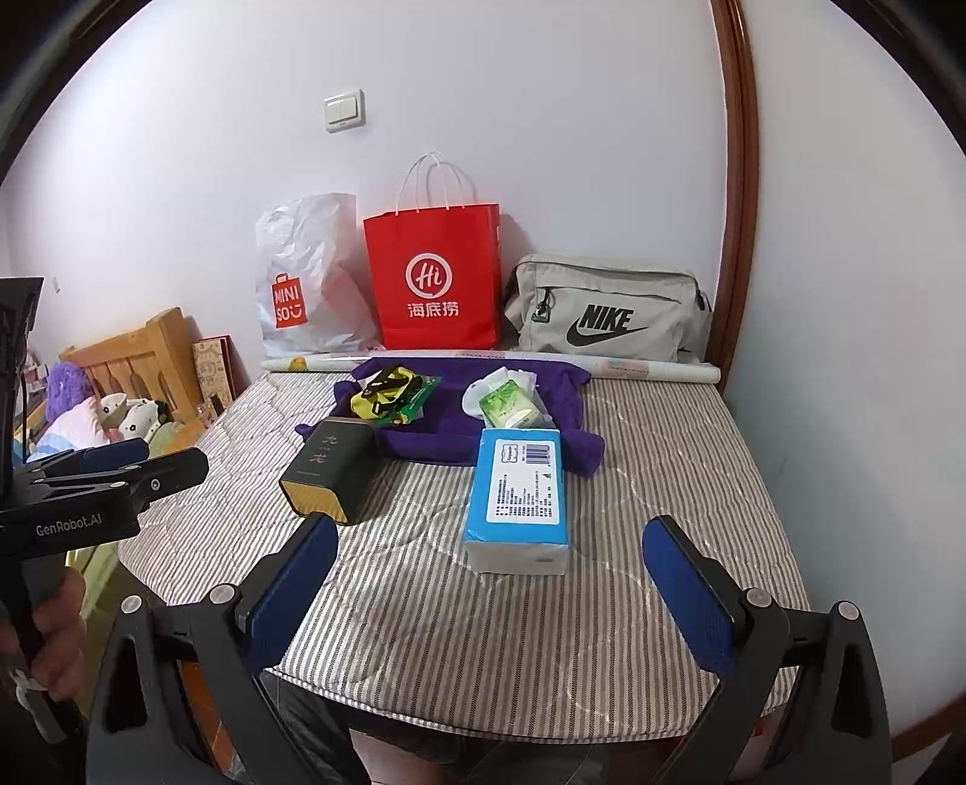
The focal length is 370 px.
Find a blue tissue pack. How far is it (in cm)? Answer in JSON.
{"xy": [514, 532], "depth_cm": 30.8}
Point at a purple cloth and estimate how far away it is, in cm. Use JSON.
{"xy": [444, 437], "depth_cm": 45.4}
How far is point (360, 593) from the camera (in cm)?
31.9
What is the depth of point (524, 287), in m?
0.65
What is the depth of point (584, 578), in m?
0.33
